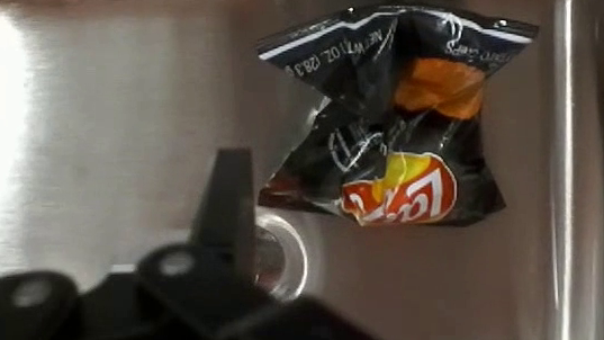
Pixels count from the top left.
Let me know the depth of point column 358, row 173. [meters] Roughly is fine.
0.40 m or so.
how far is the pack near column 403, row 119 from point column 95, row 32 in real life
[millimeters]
158 mm or so.
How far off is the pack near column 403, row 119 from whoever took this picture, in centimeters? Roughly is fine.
The pack near column 403, row 119 sits about 39 cm away.
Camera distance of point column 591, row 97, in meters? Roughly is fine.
Depth: 0.40 m.
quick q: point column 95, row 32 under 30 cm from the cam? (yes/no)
No.
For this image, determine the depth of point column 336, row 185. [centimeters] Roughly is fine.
Maybe 41 cm.
